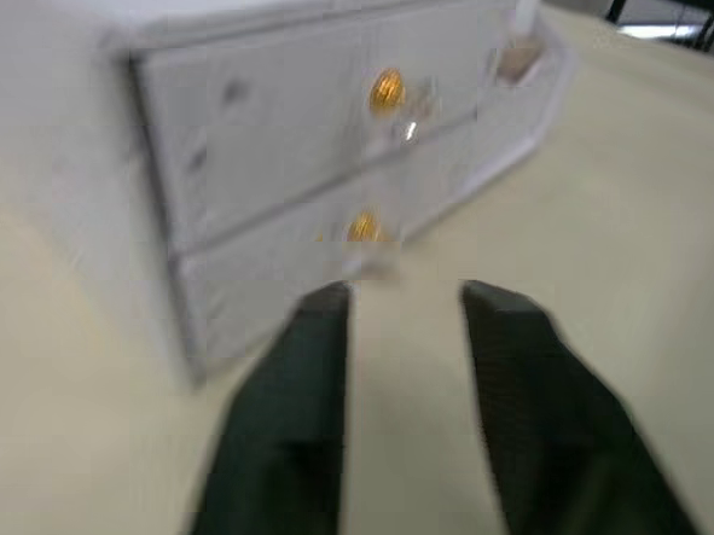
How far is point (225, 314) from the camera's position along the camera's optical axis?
6.12 inches

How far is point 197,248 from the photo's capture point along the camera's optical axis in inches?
5.11

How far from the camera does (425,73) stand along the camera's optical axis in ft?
0.54

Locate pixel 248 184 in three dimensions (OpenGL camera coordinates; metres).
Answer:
(-0.030, 0.023, -0.131)

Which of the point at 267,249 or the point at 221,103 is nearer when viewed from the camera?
the point at 221,103

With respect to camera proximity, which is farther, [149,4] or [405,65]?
[405,65]

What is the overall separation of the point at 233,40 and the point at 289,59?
0.058ft

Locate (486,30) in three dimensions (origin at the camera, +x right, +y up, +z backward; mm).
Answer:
(51, 93, -184)

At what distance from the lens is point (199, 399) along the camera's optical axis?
15.5 cm

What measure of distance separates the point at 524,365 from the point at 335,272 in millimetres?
129

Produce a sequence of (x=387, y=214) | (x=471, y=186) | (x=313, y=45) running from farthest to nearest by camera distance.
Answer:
(x=471, y=186) → (x=387, y=214) → (x=313, y=45)

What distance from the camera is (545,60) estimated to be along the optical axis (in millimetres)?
266

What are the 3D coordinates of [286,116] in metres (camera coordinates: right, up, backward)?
(-0.019, 0.041, -0.128)

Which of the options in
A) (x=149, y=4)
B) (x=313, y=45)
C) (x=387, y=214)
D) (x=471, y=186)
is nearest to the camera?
(x=149, y=4)

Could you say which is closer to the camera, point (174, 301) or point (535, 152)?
point (174, 301)

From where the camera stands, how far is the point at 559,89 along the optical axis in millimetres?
301

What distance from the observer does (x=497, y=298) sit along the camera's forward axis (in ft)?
0.28

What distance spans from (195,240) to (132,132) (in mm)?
36

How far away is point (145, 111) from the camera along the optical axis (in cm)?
9.7

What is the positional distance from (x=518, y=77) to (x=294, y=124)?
0.556 feet

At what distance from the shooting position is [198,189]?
0.12 m

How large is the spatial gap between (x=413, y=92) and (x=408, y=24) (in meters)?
0.02
